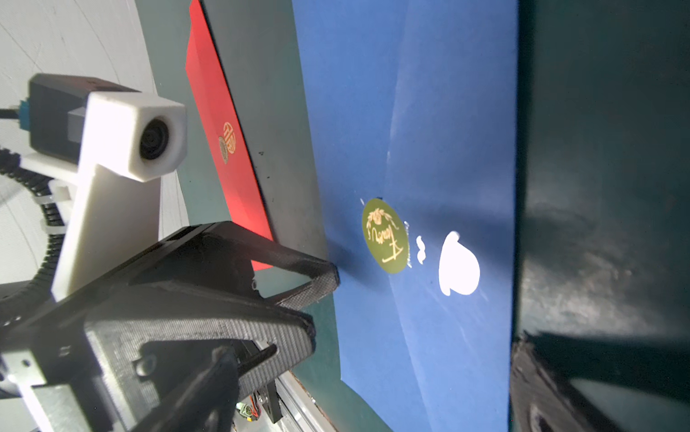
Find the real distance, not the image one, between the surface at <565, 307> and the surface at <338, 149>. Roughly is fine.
approx. 10 cm
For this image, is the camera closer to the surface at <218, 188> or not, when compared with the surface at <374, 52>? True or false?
false
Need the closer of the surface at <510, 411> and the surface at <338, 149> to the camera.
the surface at <510, 411>
